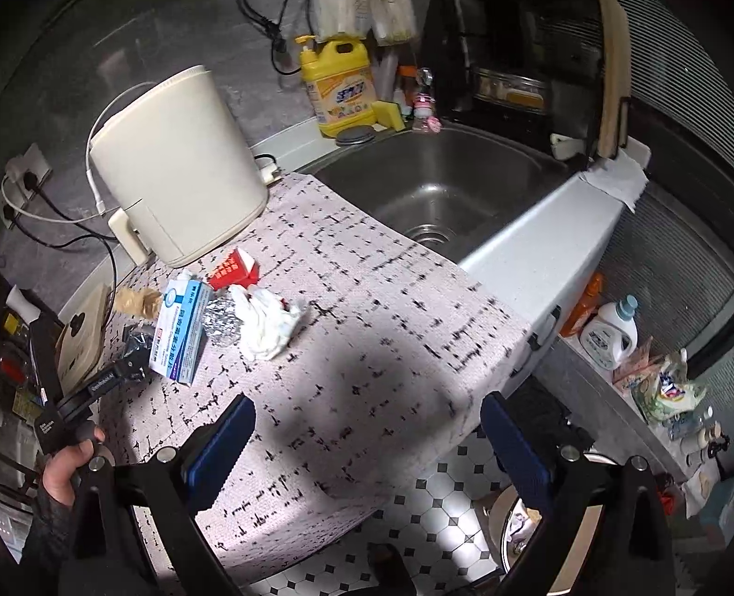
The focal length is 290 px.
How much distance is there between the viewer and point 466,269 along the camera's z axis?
0.255 metres

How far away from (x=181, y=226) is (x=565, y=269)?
459 millimetres

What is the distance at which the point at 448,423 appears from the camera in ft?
0.649

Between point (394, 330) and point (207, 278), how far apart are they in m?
0.269

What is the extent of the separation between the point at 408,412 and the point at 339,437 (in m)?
0.054

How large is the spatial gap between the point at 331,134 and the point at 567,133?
458mm

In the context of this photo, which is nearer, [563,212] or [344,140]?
[563,212]

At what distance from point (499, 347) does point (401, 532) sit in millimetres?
985

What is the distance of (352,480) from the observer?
172mm

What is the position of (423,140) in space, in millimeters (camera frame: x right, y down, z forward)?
(114, -322, 512)

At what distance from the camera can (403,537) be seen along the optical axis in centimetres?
75.8

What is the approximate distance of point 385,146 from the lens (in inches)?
19.90

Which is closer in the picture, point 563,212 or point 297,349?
point 297,349

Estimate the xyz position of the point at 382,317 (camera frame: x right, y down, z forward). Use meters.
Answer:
(0.013, 0.016, 0.244)

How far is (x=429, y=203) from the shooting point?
58.4cm

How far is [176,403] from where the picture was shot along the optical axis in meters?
0.234

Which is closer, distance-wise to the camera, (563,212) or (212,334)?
(212,334)

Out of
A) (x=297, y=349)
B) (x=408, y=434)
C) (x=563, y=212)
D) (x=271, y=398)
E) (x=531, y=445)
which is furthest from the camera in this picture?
(x=563, y=212)

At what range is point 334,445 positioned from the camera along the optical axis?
0.616 ft

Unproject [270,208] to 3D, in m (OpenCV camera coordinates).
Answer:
(-0.143, -0.135, 0.397)

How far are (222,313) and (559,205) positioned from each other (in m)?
0.409

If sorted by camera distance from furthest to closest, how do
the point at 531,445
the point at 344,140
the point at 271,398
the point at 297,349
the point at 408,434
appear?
the point at 344,140 → the point at 297,349 → the point at 271,398 → the point at 408,434 → the point at 531,445

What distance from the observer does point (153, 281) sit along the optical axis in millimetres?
376
